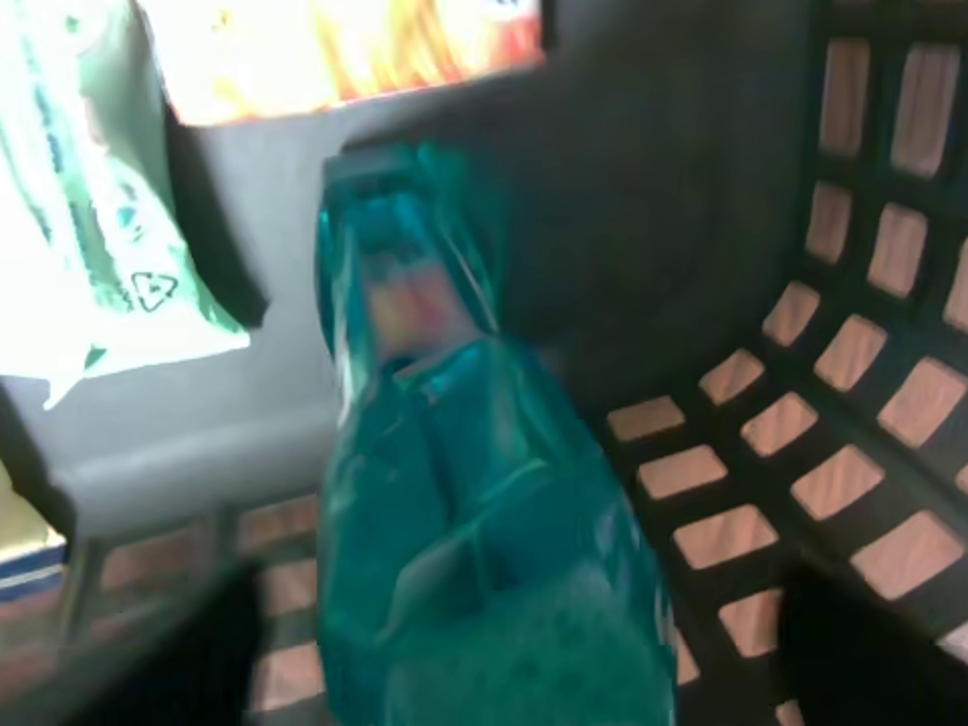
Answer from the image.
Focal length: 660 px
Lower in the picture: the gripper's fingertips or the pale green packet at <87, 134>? In the picture, the gripper's fingertips appear lower than the pale green packet at <87, 134>.
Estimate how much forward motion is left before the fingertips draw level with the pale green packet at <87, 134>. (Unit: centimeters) Around 6.0 centimeters to go.
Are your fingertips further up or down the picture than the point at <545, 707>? In the picture, the fingertips appear further up.
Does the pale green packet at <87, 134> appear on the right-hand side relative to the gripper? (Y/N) N
